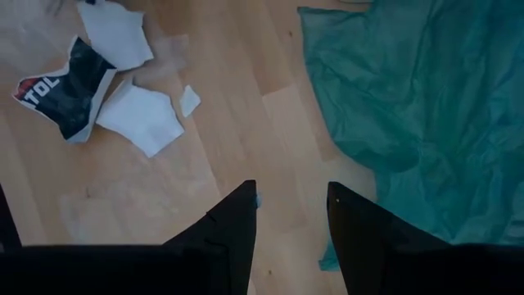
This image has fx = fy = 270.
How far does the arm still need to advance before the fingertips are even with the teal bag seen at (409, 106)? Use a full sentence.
The remaining forward travel before the fingers are even with the teal bag seen at (409, 106) is 0.199 meters.

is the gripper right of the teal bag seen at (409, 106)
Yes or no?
No

